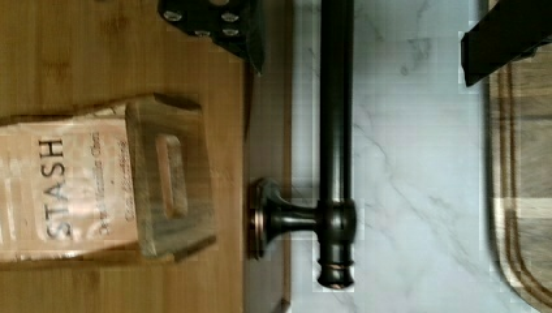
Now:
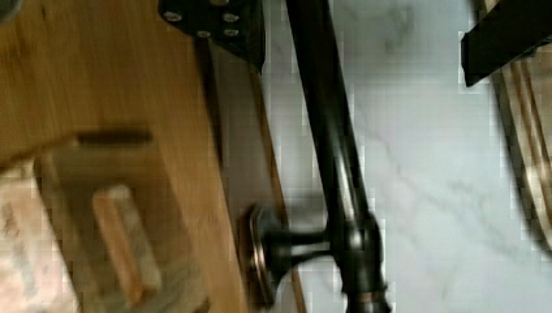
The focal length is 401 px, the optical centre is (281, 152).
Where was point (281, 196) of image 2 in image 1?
[290, 181]
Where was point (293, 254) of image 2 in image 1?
[286, 222]
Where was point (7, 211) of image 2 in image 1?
[95, 138]
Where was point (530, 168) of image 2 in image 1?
[498, 199]
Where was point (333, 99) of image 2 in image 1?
[343, 108]
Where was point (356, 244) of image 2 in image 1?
[336, 223]
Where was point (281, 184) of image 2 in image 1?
[291, 171]
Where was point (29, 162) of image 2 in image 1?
[121, 105]
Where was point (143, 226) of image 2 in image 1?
[183, 167]
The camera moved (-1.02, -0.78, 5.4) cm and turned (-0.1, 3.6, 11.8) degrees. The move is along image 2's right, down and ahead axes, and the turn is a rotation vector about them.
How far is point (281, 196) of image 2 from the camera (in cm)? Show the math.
Match in image 1: (290, 181)
Lens distortion: small
Corrected for the turn = (290, 181) rotated by (0.1, -3.6, -11.8) degrees = (271, 180)
Disparity in y = 180 − 196 = -16 px
Pixels from centre = 180 − 152 = 28 px
Depth = (focal length × move down − pixels from centre × move ahead) / disparity = (401 × (-0.78) − 28 × 5.4) / (-16) = (-312.78 − 151.2) / (-16) = -463.98 / (-16) = 29.0 cm
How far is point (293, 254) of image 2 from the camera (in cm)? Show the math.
Match in image 1: (286, 222)
Lens distortion: small
Corrected for the turn = (286, 222) rotated by (0.1, -3.6, -11.8) degrees = (275, 221)
Disparity in y = 221 − 254 = -33 px
Pixels from centre = 221 − 152 = 69 px
Depth = (focal length × move down − pixels from centre × move ahead) / disparity = (401 × (-0.78) − 69 × 5.4) / (-33) = (-312.78 − 372.6) / (-33) = -685.38 / (-33) = 20.8 cm
